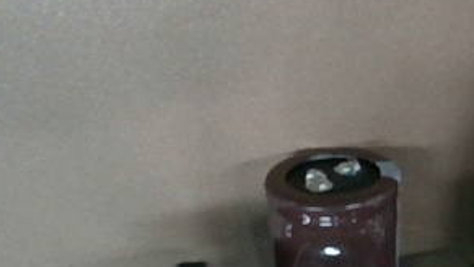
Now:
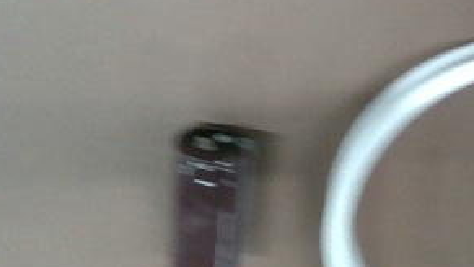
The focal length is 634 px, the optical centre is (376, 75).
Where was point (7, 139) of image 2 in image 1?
out of view
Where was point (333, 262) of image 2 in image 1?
out of view
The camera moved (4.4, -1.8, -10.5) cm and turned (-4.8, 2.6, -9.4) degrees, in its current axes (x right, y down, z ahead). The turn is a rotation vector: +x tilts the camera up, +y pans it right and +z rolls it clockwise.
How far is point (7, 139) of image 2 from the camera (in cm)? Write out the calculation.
Match in image 1: out of view, so can't triangulate
Depth by eye ~ 26.3 cm
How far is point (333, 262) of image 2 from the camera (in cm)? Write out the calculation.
Match in image 1: out of view, so can't triangulate
Depth by eye ~ 25.5 cm
